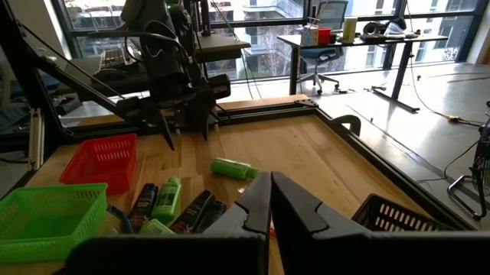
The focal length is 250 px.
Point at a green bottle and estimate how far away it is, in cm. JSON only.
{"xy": [165, 210], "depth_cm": 40.4}
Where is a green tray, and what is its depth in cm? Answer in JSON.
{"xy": [51, 216], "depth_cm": 42.2}
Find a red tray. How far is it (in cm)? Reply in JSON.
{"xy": [102, 163], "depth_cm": 56.1}
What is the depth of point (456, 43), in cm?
396.7
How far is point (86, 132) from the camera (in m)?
0.676
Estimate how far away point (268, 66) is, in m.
3.661
